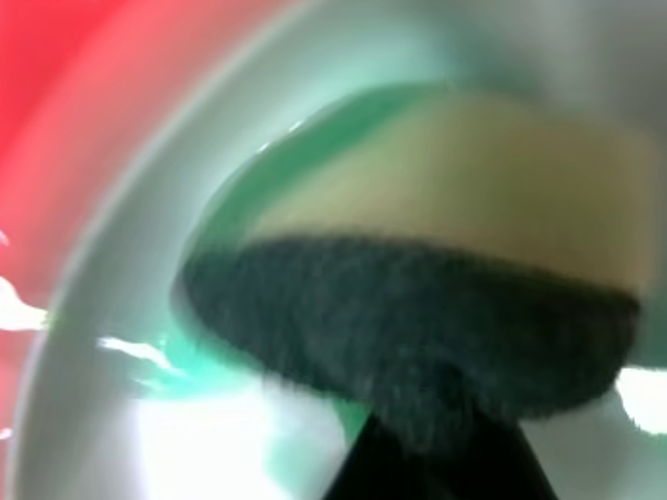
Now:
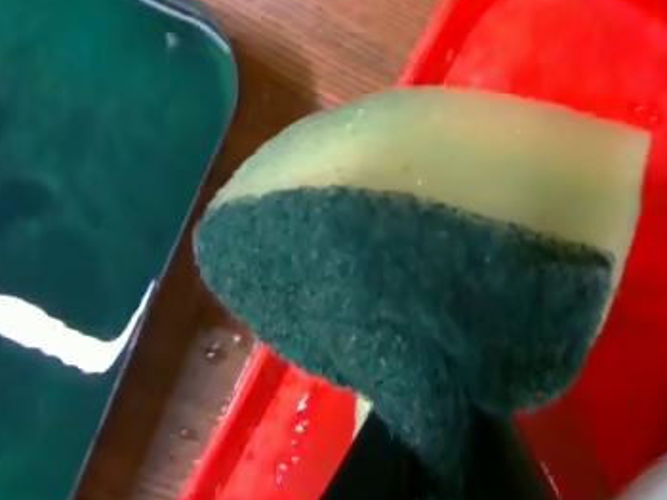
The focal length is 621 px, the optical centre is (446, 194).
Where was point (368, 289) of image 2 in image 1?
moved
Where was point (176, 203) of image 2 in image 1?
out of view
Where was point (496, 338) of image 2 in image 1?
moved
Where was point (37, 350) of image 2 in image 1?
out of view
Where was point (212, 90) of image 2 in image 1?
out of view
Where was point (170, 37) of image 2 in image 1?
out of view
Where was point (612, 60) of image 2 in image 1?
out of view
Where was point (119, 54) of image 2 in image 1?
out of view
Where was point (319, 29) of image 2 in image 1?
out of view
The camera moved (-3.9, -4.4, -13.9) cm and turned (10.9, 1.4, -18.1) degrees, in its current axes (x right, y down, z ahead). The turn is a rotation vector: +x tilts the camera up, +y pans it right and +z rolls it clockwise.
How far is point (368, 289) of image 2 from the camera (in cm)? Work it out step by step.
Match in image 1: it moved, so can't triangulate
Depth ≈ 7.7 cm
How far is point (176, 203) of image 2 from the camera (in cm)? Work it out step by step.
Match in image 1: out of view, so can't triangulate
Depth ≈ 20.4 cm
